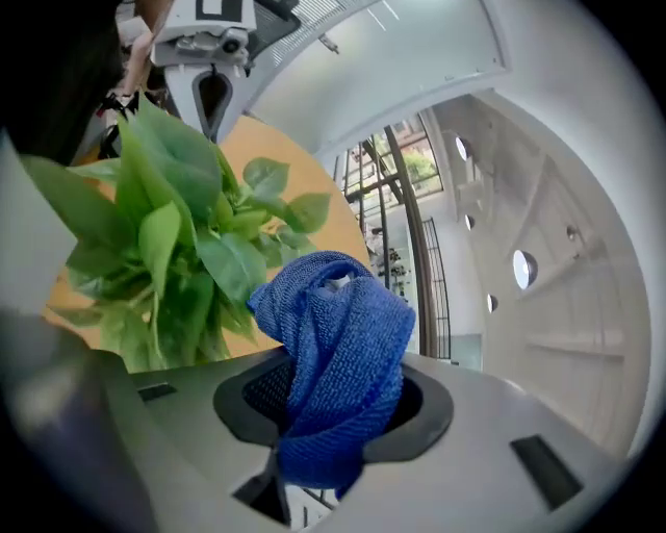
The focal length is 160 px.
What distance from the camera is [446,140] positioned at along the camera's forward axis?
9.538ft

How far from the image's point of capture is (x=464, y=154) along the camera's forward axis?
224.6 cm

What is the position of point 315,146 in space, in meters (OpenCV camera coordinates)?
(-0.235, -1.449, 1.620)

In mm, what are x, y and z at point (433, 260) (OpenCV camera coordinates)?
(3917, -218, 5683)

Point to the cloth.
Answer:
(337, 343)

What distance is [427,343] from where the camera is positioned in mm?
610

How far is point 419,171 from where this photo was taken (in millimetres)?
4722

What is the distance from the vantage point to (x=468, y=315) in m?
4.301

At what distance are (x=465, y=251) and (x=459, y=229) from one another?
3.054ft

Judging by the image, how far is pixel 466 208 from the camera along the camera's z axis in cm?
455.4

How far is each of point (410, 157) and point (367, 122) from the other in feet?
14.528

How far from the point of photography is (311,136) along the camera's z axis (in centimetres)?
149.5

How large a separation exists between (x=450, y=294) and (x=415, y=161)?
15.808ft

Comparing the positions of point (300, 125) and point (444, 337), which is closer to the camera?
point (300, 125)

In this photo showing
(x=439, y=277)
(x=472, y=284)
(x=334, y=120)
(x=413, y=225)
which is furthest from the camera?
(x=439, y=277)

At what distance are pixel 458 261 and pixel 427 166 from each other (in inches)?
142.43

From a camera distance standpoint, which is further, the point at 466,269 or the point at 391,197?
the point at 391,197

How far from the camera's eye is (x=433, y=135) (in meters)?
3.074
